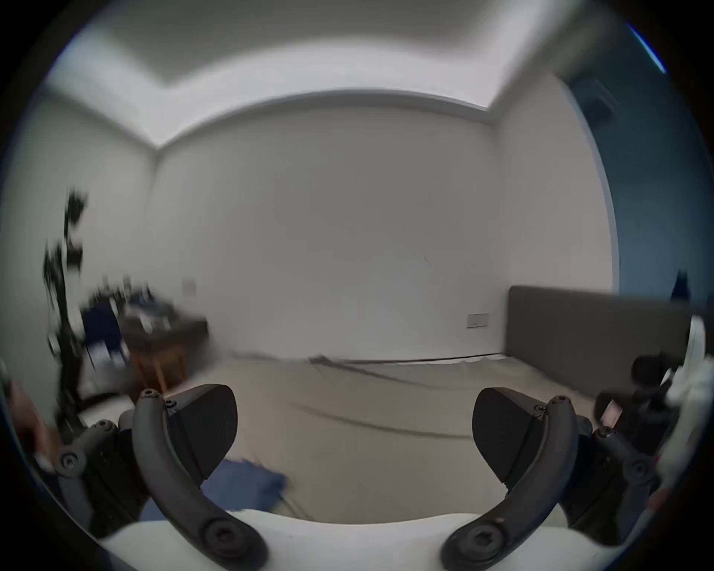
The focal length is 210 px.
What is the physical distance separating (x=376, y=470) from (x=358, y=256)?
1106 mm

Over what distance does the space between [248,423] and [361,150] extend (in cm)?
165.4

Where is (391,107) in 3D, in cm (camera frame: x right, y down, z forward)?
(25.8, -136.3, 121.7)

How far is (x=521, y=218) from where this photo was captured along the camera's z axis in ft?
3.547

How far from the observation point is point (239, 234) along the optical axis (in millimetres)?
1314

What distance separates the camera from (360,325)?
1.320m

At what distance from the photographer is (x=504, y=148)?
109.1cm

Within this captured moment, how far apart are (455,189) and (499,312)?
0.907 meters

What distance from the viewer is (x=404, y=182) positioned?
126.0cm

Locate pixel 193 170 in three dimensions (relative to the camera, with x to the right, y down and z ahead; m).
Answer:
(-1.419, -1.007, 1.289)

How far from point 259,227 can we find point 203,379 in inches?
40.82

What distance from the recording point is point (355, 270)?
4.274ft

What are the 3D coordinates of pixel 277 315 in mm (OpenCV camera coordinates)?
(-534, 194, 1337)

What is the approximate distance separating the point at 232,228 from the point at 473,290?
1.725 m

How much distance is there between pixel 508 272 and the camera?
1260mm

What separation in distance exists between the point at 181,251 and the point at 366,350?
65.46 inches

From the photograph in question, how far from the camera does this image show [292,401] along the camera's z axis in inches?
33.33

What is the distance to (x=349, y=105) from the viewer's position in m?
1.216
